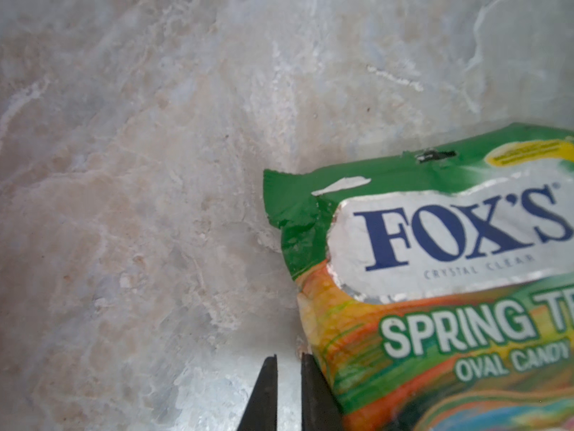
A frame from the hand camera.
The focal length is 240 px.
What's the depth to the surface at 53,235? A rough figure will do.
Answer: 123 mm
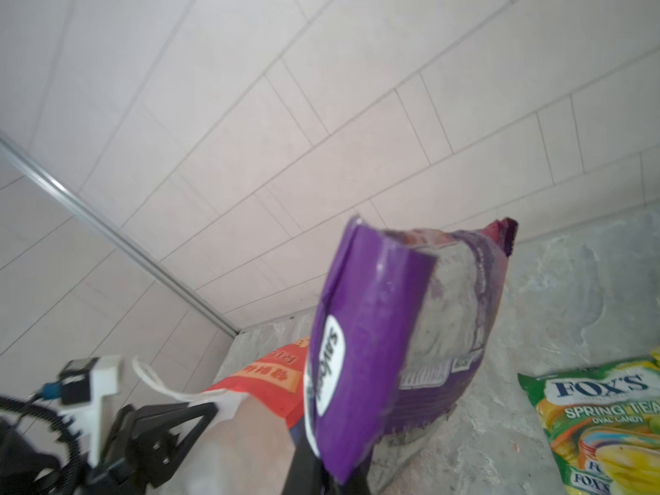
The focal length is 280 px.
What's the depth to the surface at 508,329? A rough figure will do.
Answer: 425 mm
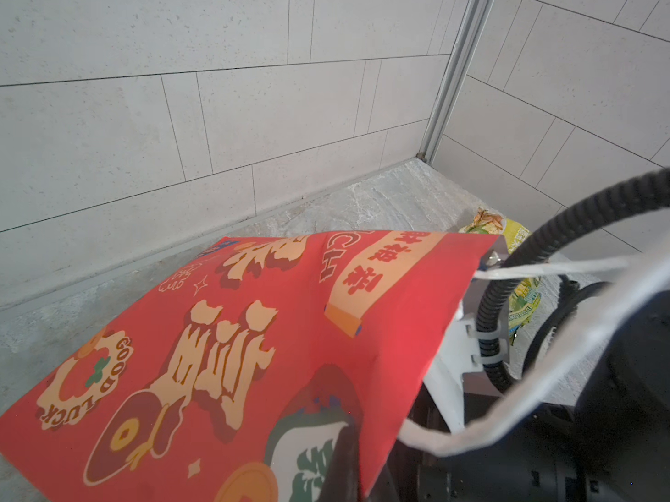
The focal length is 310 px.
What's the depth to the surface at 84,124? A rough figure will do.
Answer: 336 mm
